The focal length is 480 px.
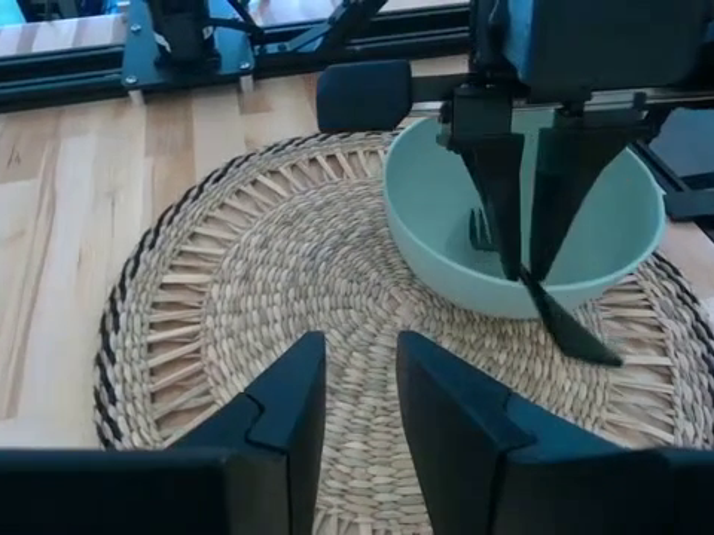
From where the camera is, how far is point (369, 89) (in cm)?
19.5

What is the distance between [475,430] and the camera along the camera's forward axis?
0.217 feet

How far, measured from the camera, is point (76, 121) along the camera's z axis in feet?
1.443

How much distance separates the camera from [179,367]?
0.279 meters

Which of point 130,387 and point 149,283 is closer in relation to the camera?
point 130,387

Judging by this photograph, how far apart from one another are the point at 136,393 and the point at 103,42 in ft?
1.408

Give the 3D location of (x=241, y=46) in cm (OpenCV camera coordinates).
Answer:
(-11.6, -22.1, 47.4)

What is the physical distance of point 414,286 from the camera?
1.065ft

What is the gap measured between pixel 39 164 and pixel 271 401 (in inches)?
17.27

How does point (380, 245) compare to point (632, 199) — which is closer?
point (632, 199)

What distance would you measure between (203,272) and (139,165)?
0.146 meters

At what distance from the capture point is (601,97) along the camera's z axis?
0.198m

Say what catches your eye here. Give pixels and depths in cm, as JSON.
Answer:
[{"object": "teal bowl", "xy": [438, 223], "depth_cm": 33.0}]

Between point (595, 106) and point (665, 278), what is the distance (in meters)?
0.187

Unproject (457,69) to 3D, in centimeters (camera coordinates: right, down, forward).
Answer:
(10.2, -20.3, 50.2)

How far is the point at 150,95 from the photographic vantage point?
1.528 ft

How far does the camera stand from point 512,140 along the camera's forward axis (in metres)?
0.207

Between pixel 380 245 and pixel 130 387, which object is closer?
pixel 130 387
